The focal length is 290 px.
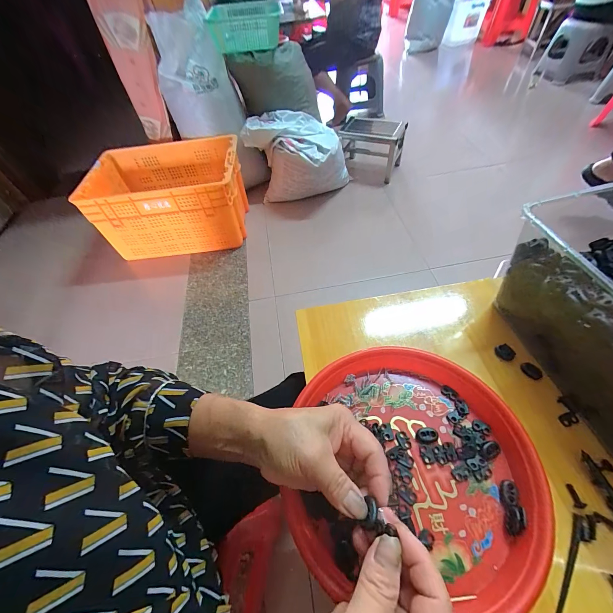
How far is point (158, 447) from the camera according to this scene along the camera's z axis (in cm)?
28.3

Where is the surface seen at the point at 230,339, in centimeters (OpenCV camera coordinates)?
(-26.4, 11.6, 99.8)

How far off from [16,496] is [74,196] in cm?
122.8

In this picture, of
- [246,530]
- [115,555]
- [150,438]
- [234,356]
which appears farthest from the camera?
[234,356]

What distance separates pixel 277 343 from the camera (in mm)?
1042

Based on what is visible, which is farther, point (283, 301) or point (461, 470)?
point (283, 301)

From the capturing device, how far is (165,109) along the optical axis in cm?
120.1

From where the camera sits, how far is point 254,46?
1.044 metres

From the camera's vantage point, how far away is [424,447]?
0.981 ft

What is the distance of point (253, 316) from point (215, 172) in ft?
2.323

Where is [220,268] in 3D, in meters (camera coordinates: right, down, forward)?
(-0.367, -0.161, 1.233)

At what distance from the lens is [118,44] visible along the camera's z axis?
1.035 metres

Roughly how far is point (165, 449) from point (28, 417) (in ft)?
0.427

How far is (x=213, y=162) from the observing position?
126.4cm

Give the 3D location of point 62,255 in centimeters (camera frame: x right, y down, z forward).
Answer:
(-132.1, -27.6, 156.0)

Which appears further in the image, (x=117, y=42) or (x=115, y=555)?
(x=117, y=42)

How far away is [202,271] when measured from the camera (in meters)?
1.226

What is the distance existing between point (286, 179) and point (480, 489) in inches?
53.50

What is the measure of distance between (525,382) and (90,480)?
16.67 inches

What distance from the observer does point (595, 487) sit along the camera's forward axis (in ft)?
0.885

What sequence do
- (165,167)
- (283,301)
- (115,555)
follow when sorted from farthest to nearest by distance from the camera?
1. (165,167)
2. (283,301)
3. (115,555)

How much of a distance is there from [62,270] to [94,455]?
1811 mm

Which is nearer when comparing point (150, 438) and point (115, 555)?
point (115, 555)
